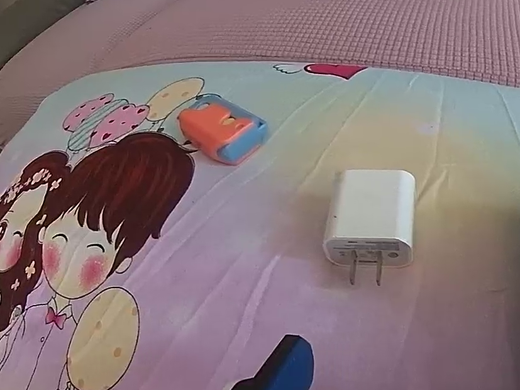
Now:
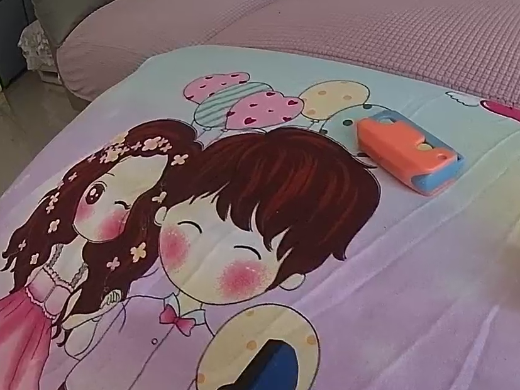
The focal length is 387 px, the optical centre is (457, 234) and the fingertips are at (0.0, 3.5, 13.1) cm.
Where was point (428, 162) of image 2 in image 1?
[228, 133]
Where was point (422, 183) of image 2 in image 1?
[225, 155]
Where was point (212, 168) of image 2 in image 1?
[76, 184]
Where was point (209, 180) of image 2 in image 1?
[73, 195]
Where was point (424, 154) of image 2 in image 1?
[227, 127]
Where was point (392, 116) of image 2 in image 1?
[209, 100]
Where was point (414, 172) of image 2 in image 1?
[217, 146]
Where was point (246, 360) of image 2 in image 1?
[95, 339]
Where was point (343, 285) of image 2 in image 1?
[158, 259]
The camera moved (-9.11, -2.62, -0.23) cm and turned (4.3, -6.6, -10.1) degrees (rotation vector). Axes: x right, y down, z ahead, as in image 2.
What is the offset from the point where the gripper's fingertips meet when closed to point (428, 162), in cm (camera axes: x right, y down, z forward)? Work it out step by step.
In image 1: (228, 133)
Lens distortion: too large to triangulate
Depth ≈ 23.0 cm
Right of the camera = (x - centre x) · depth / focal length = (428 - 457) · 23.0 / 387 = -1.7 cm
Down from the camera = (y - centre y) · depth / focal length = (162 - 234) · 23.0 / 387 = -4.3 cm
Offset = (right, down, depth) - fingertips = (-1.7, -4.3, 23.0) - (0.0, 3.5, 13.1) = (-1.7, -7.8, 9.9) cm
Between the fingers? no
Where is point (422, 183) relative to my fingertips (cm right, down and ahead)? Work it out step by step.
In image 1: (225, 155)
Lens distortion: too large to triangulate
Depth ≈ 23.2 cm
Right of the camera = (x - centre x) · depth / focal length = (422 - 457) · 23.2 / 387 = -2.1 cm
Down from the camera = (y - centre y) · depth / focal length = (183 - 234) · 23.2 / 387 = -3.1 cm
Offset = (right, down, depth) - fingertips = (-2.1, -3.1, 23.2) - (0.0, 3.5, 13.1) = (-2.1, -6.6, 10.1) cm
Between the fingers? no
